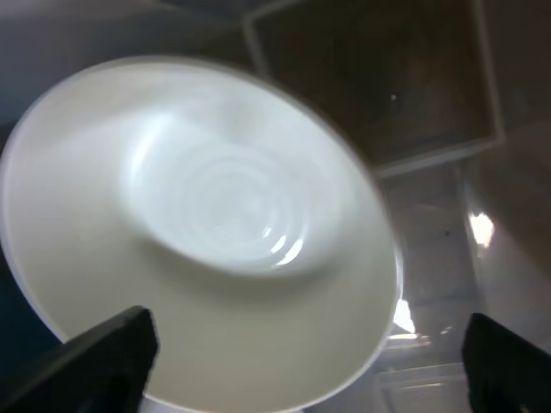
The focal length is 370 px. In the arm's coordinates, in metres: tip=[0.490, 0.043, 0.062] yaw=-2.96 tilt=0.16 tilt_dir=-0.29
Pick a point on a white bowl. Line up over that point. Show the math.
White bowl: at (188, 201)
Spot straight below the gripper: (325, 240)
Error right in the image ≈ -0.057 m
Error up in the image ≈ 0.013 m
Image right, in the arm's axes = (cos(yaw), sin(yaw)) = (cos(-2.96), sin(-2.96)) = (-0.984, -0.181)
Image up, in the arm's axes = (-sin(yaw), cos(yaw)) = (0.181, -0.984)
Move = error right * image right + error up * image up = -0.057 * (-0.984, -0.181) + 0.013 * (0.181, -0.984) = (0.058, -0.002) m
Target = tip + move = (0.490, 0.043) + (0.058, -0.002) = (0.548, 0.041) m
Length of the move = sqrt(0.058^2 + (-0.002)^2) = 0.058 m
Lined up to begin with (within 0.02 m)? 0.058 >= 0.02, so no
